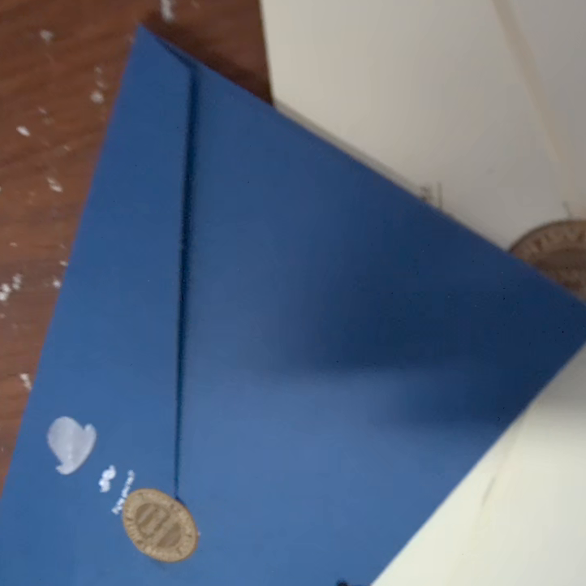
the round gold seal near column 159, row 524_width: 2.5 cm
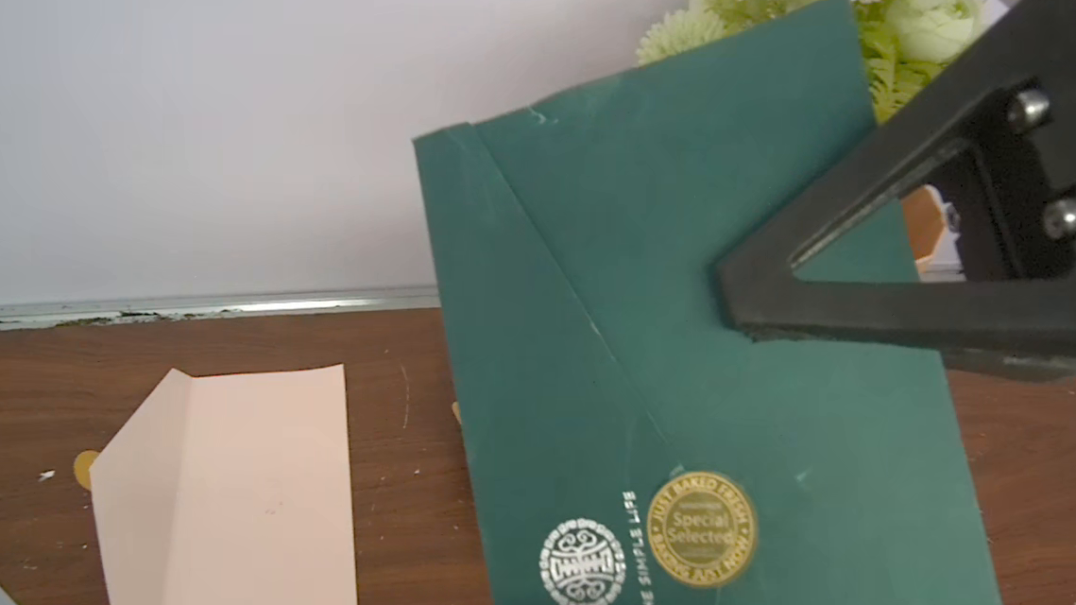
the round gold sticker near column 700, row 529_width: 2.6 cm
